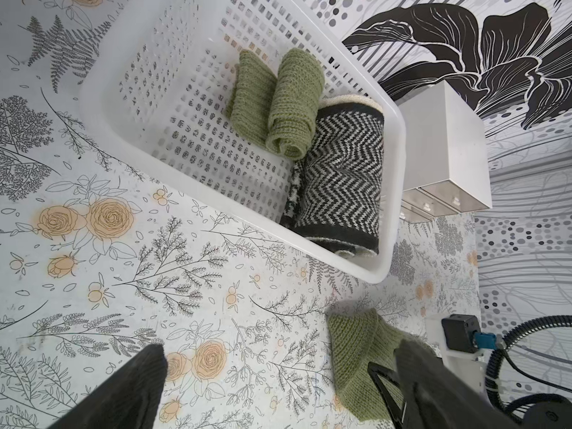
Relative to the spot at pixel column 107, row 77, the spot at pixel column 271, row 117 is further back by 123 mm.
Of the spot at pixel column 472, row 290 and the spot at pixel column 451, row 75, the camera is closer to the spot at pixel column 451, row 75.
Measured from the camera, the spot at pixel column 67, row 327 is 213 mm away.
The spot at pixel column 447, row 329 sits 283 mm from the camera.
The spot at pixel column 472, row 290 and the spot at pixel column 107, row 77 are 868 mm apart.
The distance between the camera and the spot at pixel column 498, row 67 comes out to 474 mm.
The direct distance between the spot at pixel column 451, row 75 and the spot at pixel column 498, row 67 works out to 74 mm.
